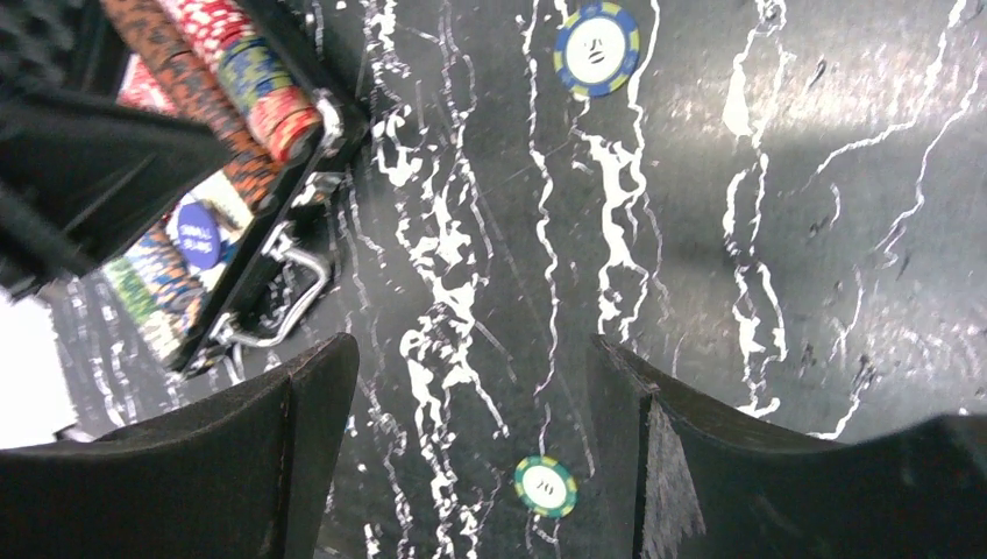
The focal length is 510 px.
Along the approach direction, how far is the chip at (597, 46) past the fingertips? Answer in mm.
Around 146 mm forward.
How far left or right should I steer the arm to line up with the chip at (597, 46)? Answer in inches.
For the chip at (597, 46): 2.2 in right.
